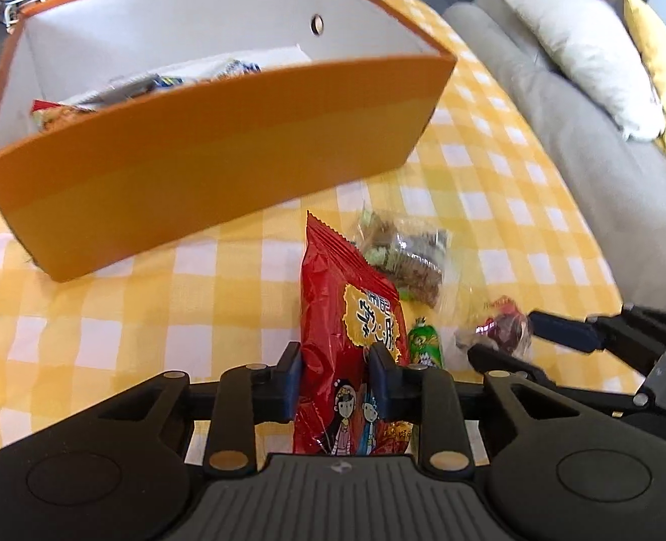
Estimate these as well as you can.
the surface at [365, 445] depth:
13.3 cm
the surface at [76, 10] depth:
20.3 cm
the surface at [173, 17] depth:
26.7 cm
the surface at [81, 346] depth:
18.3 cm
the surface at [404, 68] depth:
20.4 cm
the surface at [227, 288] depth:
22.4 cm
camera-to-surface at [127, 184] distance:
16.9 cm
